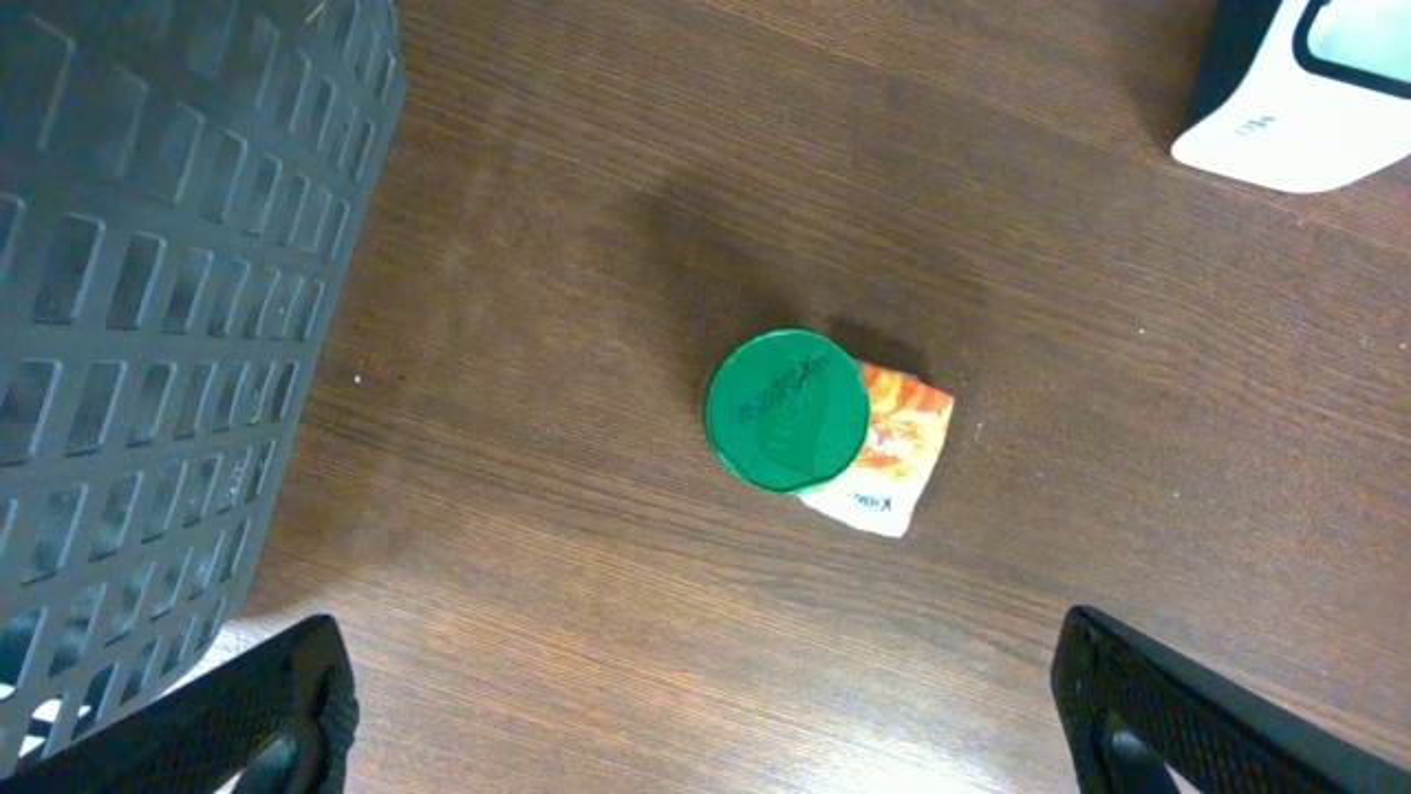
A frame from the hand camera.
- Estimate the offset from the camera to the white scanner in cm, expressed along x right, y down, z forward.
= 26.6, -13.0, 31.7
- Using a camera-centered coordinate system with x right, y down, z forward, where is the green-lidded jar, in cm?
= 3.1, 0.0, 28.6
